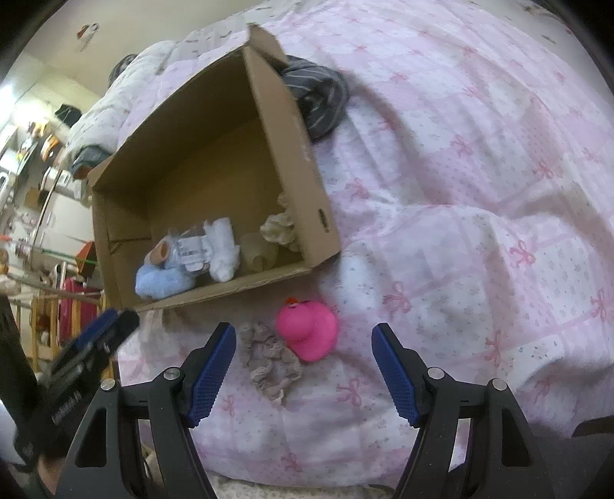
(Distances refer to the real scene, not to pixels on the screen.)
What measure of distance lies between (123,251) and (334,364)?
0.31 meters

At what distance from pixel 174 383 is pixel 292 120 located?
0.20 m

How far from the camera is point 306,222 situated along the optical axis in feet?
0.45

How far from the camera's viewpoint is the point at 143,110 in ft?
1.56

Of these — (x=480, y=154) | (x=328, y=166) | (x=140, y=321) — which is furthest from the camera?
(x=140, y=321)

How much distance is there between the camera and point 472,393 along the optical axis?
59 millimetres

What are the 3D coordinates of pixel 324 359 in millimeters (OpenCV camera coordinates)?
(16, 79, 187)

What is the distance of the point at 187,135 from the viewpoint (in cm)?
21.5

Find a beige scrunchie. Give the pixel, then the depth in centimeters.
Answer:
(271, 361), 19.5 centimeters

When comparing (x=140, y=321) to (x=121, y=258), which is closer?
(x=121, y=258)

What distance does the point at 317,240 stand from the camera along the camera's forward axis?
0.486ft

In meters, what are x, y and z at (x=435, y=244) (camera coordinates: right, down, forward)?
(0.097, -0.016, 0.157)

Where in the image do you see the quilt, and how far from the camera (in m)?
(480, 238), 0.140 m

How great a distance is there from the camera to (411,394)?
64 mm

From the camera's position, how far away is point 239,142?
0.24m

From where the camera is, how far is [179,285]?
0.765 feet

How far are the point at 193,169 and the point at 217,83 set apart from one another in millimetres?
140

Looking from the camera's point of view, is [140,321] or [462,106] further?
[140,321]

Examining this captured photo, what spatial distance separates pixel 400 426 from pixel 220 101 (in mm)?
334

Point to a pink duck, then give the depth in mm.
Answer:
(309, 330), 163 mm
